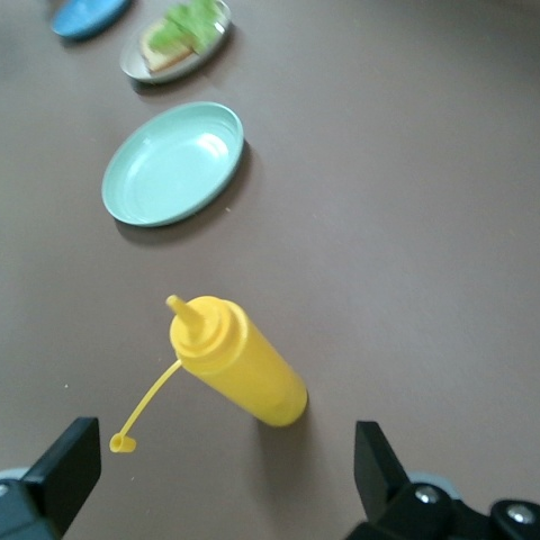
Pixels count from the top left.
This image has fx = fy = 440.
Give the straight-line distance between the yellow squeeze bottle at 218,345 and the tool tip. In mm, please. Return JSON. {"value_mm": 75}
